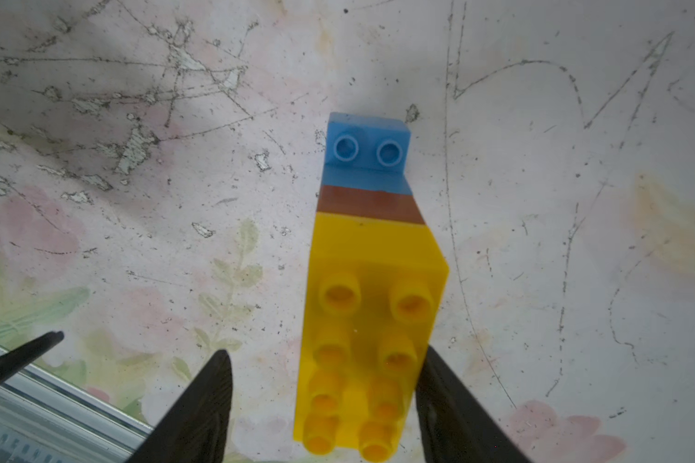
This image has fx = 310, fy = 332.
Operator: Please tell me how long the long yellow brick located at x=371, y=303 is. Use meters. No need to be exact. Number only.
Robot: 0.06
Operator: Quick one: is the long yellow brick located at x=371, y=303 under 0.019m wide? Reply YES or NO.
Robot: NO.
Operator: What's the range from the camera to the long yellow brick located at x=371, y=303, in meters? No need to be exact. Number only.
Robot: 0.08
